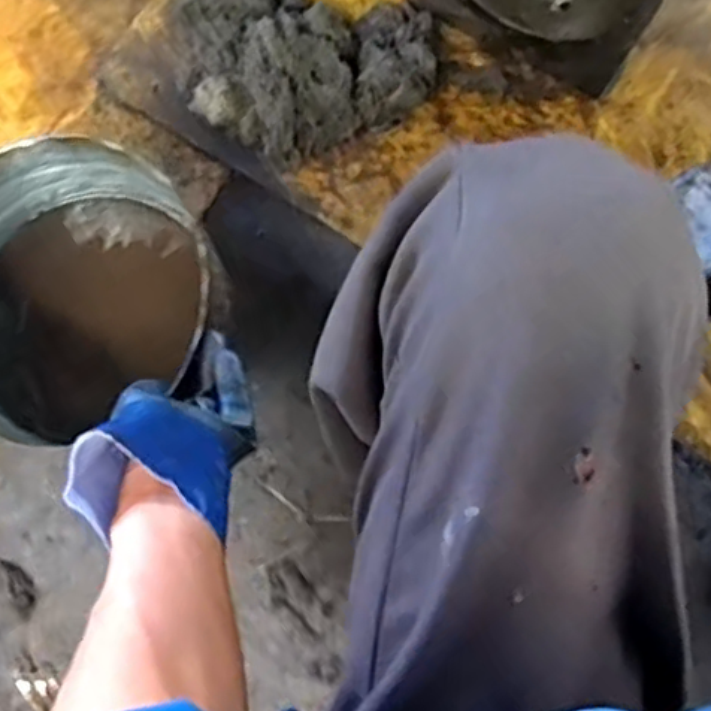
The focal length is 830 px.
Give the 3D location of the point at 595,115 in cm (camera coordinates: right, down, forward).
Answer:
(25.0, -25.1, 87.7)

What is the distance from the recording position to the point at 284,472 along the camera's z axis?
806 mm

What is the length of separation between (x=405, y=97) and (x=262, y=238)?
200mm

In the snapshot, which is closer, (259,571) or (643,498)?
(643,498)

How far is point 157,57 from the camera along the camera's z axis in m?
0.864

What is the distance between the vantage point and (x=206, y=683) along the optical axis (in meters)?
0.418

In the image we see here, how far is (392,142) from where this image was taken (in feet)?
2.839

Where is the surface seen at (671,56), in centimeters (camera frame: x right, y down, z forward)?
(33.8, -32.2, 89.9)

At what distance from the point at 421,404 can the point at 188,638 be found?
195 mm

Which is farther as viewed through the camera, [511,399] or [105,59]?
[105,59]

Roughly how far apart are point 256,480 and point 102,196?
0.324 m

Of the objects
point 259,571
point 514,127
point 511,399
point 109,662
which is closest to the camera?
point 511,399

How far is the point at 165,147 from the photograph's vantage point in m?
0.864

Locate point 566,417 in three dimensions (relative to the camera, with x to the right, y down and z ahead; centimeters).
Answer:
(7.8, 2.3, 31.1)

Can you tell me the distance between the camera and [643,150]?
879 mm

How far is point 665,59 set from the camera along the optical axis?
89.7 cm

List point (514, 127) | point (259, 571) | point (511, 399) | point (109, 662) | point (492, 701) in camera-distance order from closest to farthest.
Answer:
point (511, 399), point (492, 701), point (109, 662), point (259, 571), point (514, 127)

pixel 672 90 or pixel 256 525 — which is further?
pixel 672 90

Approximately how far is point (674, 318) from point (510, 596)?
12.5 cm

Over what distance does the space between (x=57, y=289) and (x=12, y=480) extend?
0.647ft

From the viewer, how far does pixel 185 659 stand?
417 millimetres

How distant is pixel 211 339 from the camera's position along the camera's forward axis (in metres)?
0.689

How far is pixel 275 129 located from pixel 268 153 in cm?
2.8
